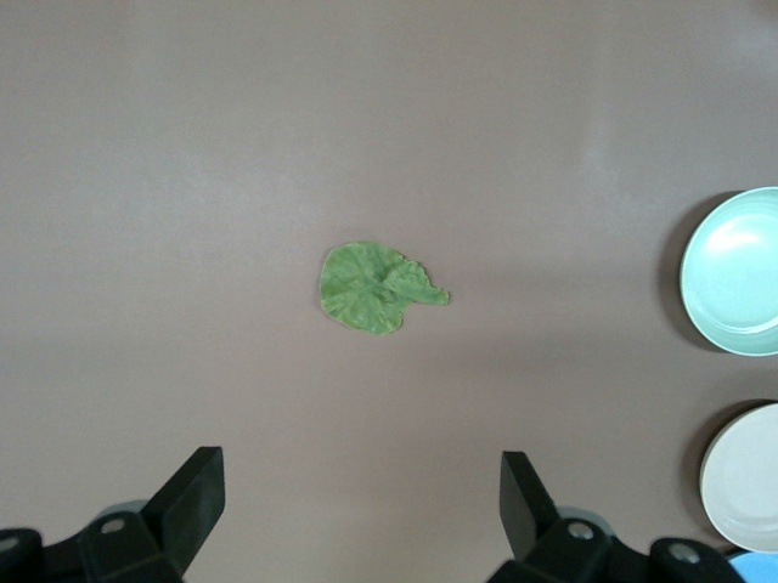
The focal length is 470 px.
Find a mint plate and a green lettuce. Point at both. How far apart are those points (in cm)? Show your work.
Mint plate: at (739, 273), depth ≈ 55.8 cm
Green lettuce: at (371, 287), depth ≈ 55.2 cm
Offset in the image plane ≈ 44.0 cm
Depth offset = 55.8 - 55.2 = 0.6 cm
Total distance = sqrt(offset in the image plane^2 + depth offset^2) = sqrt(44.0^2 + 0.6^2) = 44.0 cm
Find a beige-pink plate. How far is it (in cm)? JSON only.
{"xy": [749, 480], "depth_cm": 58.8}
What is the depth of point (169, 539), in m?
0.116
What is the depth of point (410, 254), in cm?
55.2
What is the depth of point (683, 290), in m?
0.541
